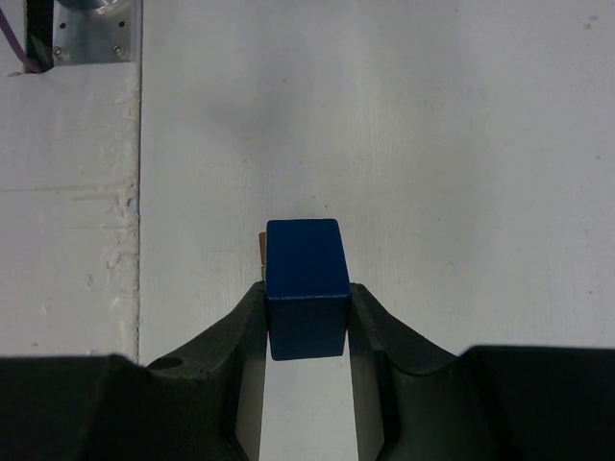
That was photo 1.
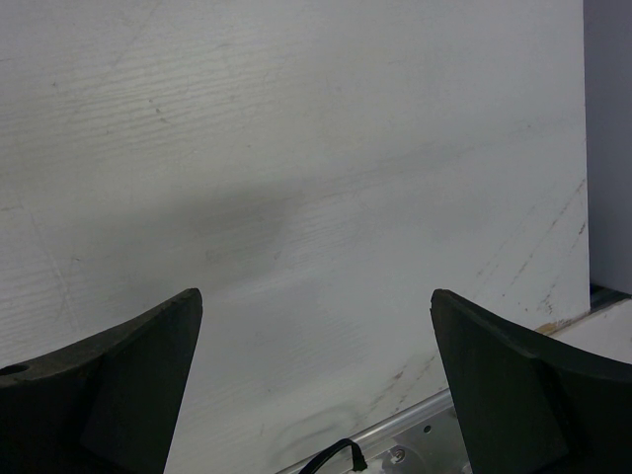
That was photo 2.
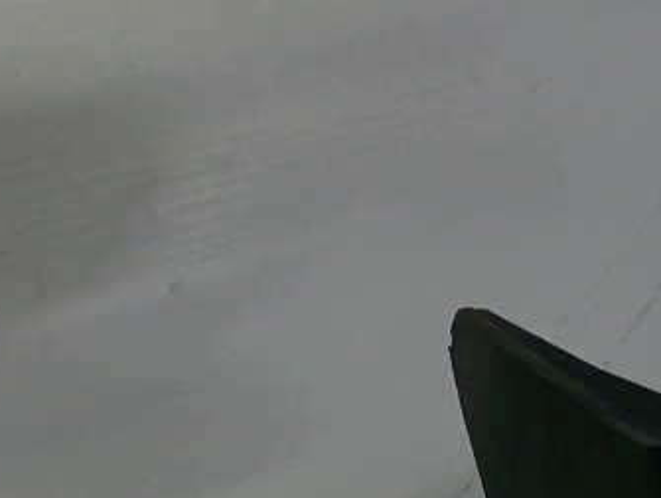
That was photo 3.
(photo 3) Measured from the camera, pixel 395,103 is 25 centimetres away.
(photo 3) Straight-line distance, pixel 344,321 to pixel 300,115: 7 centimetres.
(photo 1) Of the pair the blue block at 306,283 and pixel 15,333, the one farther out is pixel 15,333.
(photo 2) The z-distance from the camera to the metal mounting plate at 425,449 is 24 centimetres.
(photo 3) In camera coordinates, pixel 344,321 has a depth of 26 centimetres.
